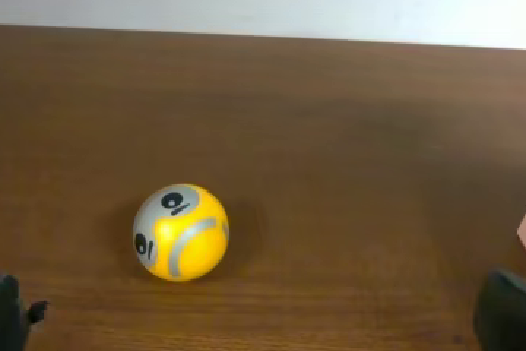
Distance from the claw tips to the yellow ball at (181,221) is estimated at 17.9 centimetres.
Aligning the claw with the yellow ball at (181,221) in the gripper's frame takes 4.2 centimetres left and 9.2 centimetres down.
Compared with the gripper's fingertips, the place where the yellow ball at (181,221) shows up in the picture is higher.
